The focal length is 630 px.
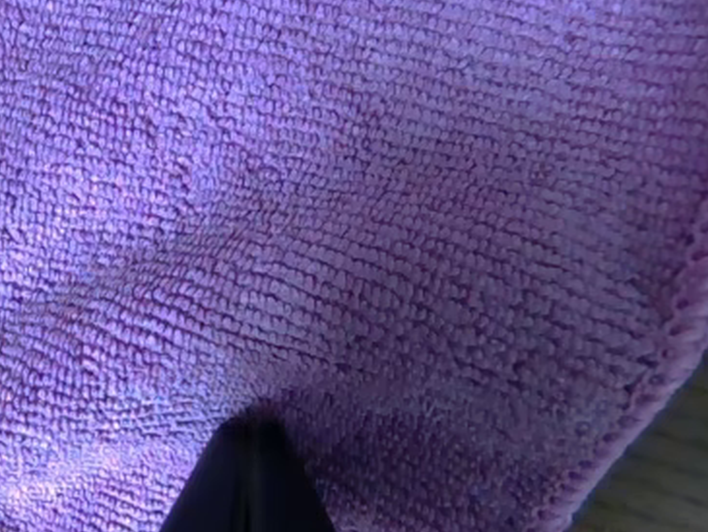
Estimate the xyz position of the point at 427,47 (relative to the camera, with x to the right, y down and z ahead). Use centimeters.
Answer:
(0.9, -2.9, 8.4)

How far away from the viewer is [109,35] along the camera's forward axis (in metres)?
0.087

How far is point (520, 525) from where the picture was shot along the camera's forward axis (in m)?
0.093

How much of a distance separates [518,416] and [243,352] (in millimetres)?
38

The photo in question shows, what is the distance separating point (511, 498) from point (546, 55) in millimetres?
60

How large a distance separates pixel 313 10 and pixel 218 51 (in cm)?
1.4

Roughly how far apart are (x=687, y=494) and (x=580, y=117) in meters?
0.054

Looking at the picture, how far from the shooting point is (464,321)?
8.9 centimetres

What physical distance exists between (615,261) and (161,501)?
0.243 ft

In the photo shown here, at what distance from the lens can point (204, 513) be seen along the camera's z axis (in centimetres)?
6.5

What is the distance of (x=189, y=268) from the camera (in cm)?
9.0

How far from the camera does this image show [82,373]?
0.091 meters

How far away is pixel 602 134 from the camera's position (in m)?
0.087

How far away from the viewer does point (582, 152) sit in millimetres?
88

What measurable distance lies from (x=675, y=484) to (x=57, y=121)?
102 mm

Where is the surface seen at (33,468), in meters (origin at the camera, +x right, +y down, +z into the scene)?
(-0.051, 0.032, 0.094)

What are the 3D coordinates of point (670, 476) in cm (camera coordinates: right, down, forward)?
(4.3, 2.9, 9.6)

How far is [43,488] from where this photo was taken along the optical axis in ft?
0.317
